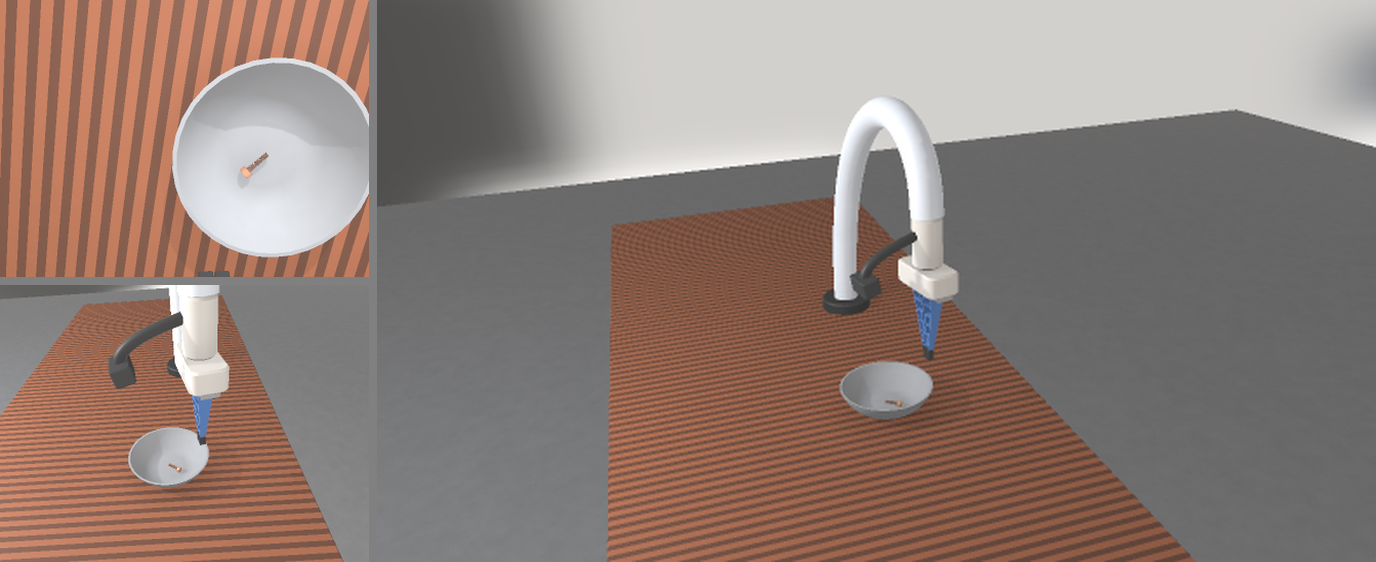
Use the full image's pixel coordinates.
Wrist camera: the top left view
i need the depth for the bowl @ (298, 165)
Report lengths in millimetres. 204 mm
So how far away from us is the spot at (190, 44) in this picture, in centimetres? 20.5 cm
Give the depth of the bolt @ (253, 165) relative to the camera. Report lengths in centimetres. 20.2 cm
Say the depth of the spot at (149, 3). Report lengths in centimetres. 20.4 cm
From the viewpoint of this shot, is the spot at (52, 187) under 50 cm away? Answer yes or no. yes
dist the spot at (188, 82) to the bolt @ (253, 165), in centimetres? 8.2 cm
